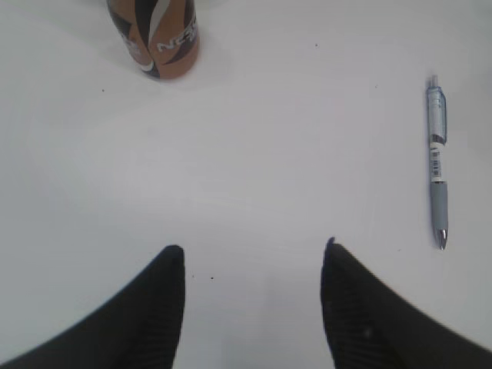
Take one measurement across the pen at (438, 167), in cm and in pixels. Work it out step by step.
Real span ≈ 15.1 cm
Edges: (435, 75), (442, 249)
Span in the image = √((442 − 435)² + (249 − 75)²) = 174 px
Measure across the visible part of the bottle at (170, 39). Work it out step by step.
Real span ≈ 5.6 cm
Edges: (123, 39), (198, 39)
Span in the image = 198 − 123 = 75 px
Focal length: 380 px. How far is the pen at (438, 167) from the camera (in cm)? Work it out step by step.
Depth = focal length × real span ÷ span in the image = 380 × 15.1 ÷ 174 = 33.0 cm
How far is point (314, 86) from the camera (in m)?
0.333
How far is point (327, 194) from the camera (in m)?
0.320
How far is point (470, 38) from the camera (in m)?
0.350
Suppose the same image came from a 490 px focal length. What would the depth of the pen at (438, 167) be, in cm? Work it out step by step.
Depth = focal length × real span ÷ span in the image = 490 × 15.1 ÷ 174 = 42.5 cm
